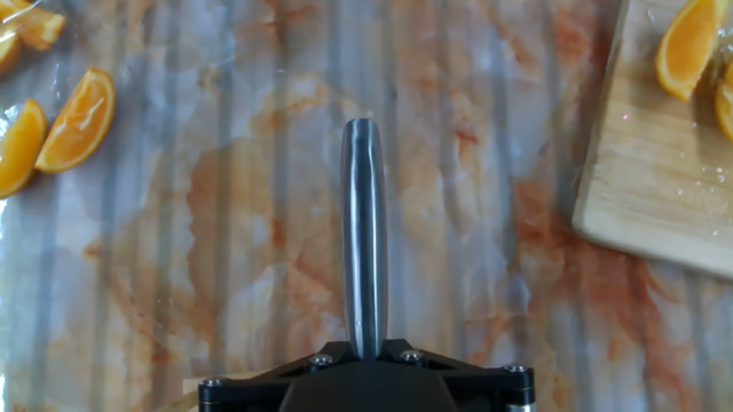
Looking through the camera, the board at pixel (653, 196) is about 34.8 cm away.
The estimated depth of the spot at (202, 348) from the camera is 34.8 cm.
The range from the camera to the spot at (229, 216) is 36.4 cm.
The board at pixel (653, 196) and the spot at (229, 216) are 28.9 cm apart.
